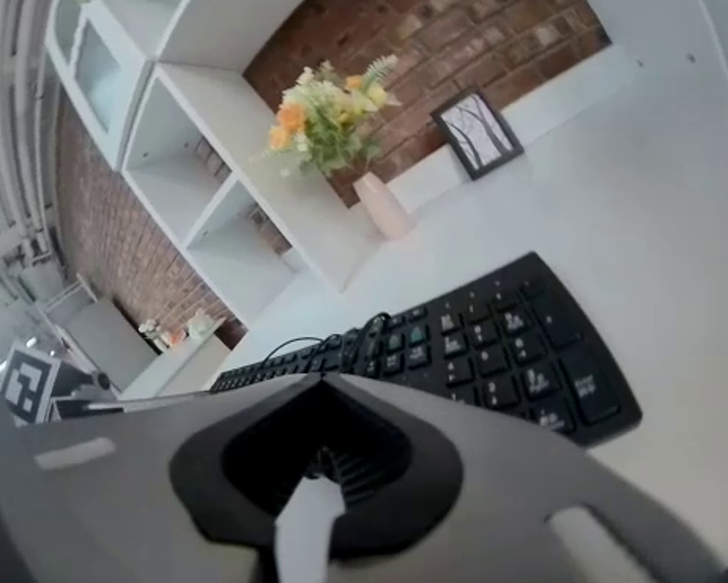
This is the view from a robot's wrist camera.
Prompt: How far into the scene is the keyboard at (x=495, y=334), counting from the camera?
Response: 13.0 cm

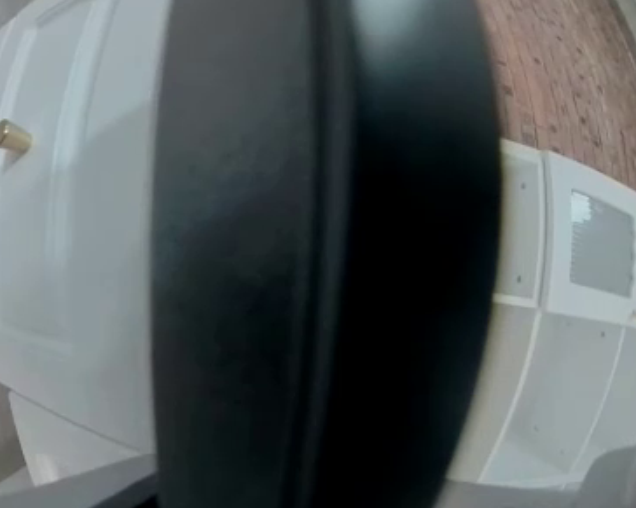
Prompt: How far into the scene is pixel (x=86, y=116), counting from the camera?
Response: 11.6 cm

